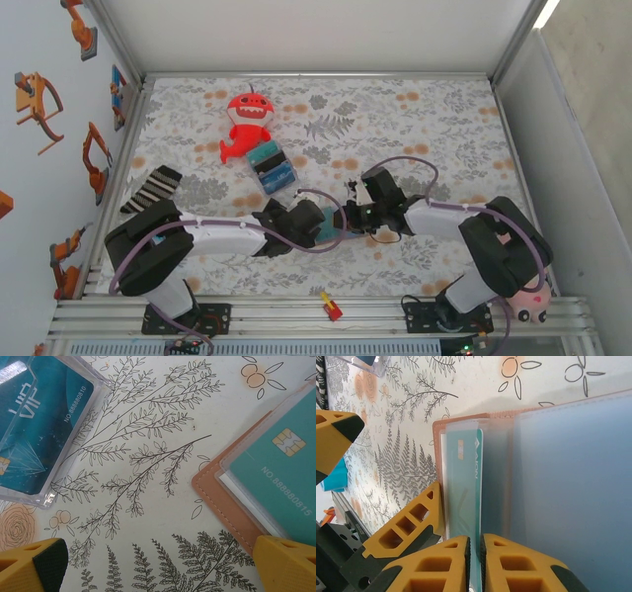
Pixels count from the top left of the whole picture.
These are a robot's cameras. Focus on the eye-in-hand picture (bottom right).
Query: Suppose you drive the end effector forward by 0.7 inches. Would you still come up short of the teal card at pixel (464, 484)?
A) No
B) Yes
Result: B
